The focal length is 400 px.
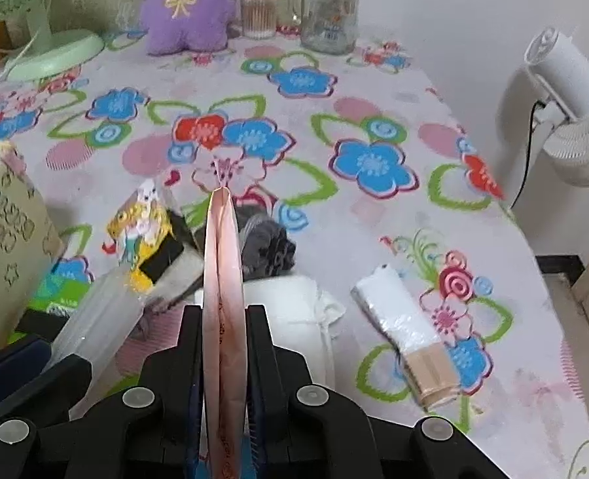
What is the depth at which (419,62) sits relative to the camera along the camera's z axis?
0.678 meters

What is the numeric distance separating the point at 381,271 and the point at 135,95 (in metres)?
0.345

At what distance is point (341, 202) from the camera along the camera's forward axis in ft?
1.025

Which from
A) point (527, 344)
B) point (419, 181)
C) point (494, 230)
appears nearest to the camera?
point (527, 344)

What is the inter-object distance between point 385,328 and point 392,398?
4.0cm

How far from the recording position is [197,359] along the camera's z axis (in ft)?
0.299

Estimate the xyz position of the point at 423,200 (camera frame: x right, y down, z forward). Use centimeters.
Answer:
(10.7, -3.0, 32.1)

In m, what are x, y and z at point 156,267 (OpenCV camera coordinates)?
(-0.076, 0.016, 0.214)

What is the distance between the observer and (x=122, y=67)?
476mm

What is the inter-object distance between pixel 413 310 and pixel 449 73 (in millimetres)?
631

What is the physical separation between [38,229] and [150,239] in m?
0.077

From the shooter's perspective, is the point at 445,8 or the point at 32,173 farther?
the point at 445,8

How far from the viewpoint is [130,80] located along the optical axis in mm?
447

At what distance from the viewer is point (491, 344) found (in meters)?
0.234

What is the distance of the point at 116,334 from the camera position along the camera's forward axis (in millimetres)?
145

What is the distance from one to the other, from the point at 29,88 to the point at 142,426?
0.558m

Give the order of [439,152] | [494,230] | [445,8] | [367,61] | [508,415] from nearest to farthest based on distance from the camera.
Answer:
[508,415] < [494,230] < [439,152] < [367,61] < [445,8]

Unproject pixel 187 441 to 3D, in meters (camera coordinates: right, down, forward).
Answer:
(-0.019, 0.040, 0.070)

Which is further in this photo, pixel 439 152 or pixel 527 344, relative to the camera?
pixel 439 152

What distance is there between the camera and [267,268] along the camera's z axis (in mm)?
237

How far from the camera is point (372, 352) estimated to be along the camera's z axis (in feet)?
0.744

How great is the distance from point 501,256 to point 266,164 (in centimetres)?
20.9

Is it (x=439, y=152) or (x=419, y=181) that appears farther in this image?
(x=439, y=152)
